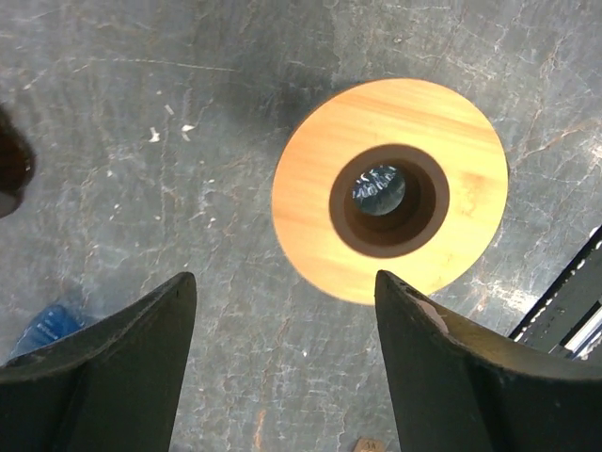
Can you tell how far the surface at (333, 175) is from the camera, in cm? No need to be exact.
20 centimeters
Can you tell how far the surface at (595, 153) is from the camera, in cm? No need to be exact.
32 centimeters
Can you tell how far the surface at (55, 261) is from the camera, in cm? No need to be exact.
33 centimeters
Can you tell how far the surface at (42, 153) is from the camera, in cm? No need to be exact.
29 centimeters
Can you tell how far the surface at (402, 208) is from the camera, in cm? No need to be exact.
23 centimeters
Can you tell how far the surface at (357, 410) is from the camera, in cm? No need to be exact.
40 centimeters
